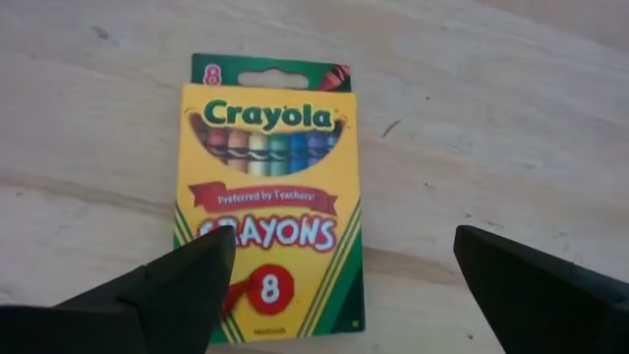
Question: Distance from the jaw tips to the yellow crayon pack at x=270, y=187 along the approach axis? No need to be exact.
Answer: Roughly 2 centimeters

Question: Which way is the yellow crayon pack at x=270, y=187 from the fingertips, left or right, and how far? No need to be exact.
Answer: 3 centimeters left

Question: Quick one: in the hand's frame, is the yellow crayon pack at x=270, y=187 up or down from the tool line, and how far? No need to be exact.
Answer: 1 centimeter up

